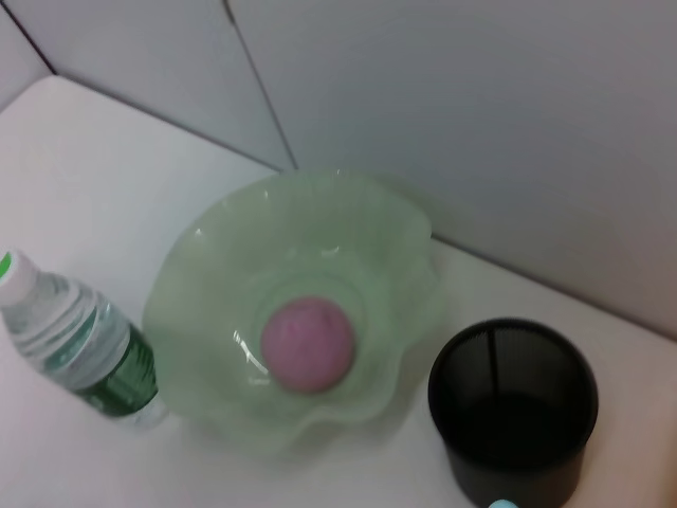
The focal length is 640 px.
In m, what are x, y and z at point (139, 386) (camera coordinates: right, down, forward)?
(-0.140, 0.089, 0.436)

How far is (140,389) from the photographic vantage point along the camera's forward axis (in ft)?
1.44

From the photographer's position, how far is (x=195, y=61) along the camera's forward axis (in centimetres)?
52.1

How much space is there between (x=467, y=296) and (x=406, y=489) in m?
0.14

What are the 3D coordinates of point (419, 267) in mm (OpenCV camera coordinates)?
(51, 8, 438)

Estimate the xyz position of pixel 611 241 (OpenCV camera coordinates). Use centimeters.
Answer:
(15.6, -0.8, 37.9)

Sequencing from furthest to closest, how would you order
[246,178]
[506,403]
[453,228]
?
1. [246,178]
2. [453,228]
3. [506,403]

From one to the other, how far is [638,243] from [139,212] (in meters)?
0.43

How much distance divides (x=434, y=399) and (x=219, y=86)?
0.33 metres

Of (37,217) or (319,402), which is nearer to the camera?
(319,402)

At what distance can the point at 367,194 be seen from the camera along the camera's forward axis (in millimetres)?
481

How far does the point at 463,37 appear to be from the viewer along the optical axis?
12.62 inches

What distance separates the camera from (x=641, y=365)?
1.365ft

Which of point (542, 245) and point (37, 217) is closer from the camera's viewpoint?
point (542, 245)

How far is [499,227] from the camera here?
1.436 feet

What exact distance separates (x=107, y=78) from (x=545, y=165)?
1.646 ft

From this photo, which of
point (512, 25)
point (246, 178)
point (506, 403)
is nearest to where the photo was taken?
point (512, 25)

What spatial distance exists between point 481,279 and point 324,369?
13.8 centimetres

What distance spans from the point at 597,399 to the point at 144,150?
495mm

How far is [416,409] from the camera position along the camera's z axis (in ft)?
1.43

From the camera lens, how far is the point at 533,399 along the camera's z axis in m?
0.41

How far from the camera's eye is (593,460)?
392 millimetres
